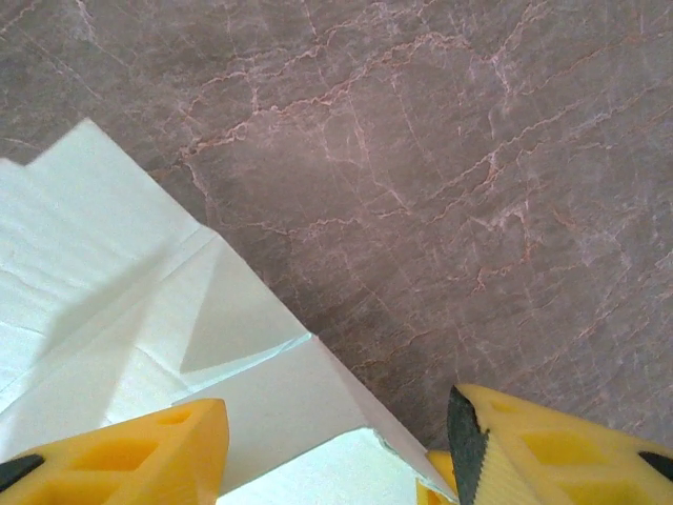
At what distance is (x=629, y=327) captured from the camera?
251 millimetres

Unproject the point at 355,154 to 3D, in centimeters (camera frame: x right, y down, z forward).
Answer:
(1.1, -4.3, 17.8)

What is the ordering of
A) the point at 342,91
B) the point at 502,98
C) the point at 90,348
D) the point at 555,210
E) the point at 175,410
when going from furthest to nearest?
the point at 555,210, the point at 502,98, the point at 342,91, the point at 90,348, the point at 175,410

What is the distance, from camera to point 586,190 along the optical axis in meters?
0.222

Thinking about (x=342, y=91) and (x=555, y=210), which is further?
(x=555, y=210)

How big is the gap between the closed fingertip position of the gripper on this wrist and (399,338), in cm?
11.1

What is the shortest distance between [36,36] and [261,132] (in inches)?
3.12

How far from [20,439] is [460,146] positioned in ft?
0.694

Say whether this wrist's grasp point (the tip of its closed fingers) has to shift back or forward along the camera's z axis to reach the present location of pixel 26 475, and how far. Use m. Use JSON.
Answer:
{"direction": "back", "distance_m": 0.033}

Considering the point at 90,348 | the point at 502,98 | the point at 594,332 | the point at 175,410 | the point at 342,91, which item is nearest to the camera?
the point at 175,410

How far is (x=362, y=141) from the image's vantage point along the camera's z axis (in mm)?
178

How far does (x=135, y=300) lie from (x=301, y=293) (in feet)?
0.217

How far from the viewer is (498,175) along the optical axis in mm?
203

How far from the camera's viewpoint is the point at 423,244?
196 millimetres

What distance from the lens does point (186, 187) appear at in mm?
159

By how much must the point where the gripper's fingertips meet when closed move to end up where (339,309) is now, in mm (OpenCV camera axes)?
(2, -9, 94)

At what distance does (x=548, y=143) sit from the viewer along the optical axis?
20.9cm

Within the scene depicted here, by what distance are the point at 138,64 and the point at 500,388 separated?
0.229 meters

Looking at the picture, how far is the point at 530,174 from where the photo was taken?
0.209 m

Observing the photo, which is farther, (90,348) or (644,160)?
(644,160)

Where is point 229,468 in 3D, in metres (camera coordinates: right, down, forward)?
(-0.023, 0.050, 0.095)

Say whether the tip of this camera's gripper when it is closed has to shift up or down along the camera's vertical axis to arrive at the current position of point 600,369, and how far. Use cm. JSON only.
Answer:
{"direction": "down", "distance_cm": 3.6}

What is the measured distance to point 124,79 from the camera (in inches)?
5.76

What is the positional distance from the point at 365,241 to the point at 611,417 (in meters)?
0.209

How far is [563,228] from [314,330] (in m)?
0.145

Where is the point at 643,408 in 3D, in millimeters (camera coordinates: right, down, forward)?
(204, 102, 268)

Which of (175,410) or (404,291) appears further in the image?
(404,291)
